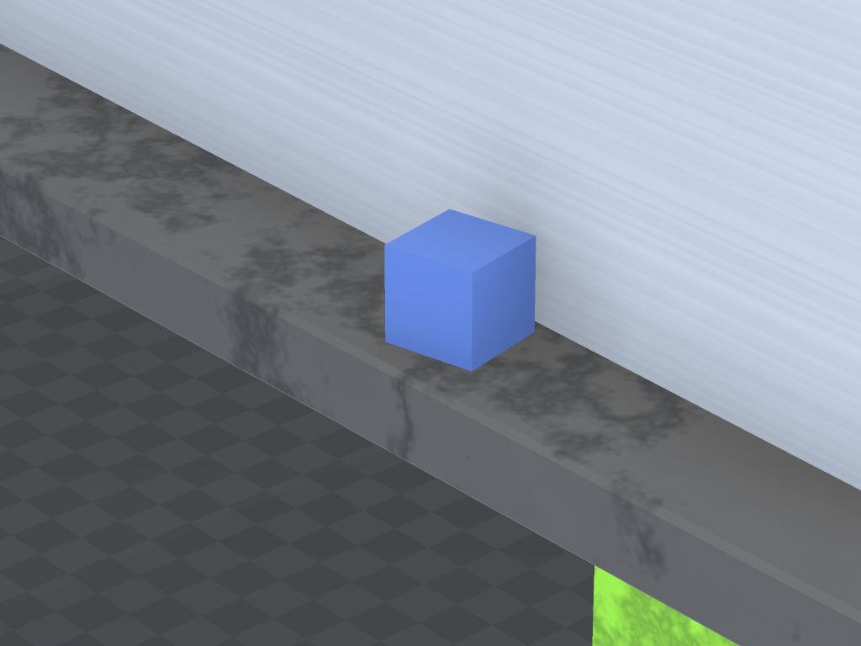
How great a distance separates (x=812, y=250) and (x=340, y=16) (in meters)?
0.21

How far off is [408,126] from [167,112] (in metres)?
0.14

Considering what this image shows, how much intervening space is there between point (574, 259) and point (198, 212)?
15.6cm

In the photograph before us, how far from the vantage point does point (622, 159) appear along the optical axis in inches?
33.11

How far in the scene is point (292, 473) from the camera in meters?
2.35

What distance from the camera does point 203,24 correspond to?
3.263 feet

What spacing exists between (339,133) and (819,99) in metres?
0.22

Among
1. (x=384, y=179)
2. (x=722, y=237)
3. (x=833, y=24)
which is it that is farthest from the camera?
(x=384, y=179)

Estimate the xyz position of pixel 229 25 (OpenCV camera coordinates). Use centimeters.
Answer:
(-6.8, -10.1, 98.2)

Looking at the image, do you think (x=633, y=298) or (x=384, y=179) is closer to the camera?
(x=633, y=298)

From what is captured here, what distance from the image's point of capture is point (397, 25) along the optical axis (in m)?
0.91

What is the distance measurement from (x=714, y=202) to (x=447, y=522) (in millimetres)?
1476

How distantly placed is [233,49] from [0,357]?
5.190 feet

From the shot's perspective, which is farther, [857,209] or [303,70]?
[303,70]

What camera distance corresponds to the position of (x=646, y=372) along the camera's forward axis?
2.824 feet

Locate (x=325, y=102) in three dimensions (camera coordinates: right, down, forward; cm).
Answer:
(-3.4, -7.2, 95.1)

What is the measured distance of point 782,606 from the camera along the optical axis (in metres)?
0.77

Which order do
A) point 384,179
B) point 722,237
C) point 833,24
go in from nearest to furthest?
point 833,24
point 722,237
point 384,179

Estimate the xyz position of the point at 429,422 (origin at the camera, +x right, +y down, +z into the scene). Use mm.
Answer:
(0, 30, 860)

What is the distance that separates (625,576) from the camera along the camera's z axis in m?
0.81

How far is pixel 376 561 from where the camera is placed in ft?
7.30

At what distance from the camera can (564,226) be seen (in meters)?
0.87

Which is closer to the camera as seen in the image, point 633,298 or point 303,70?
point 633,298
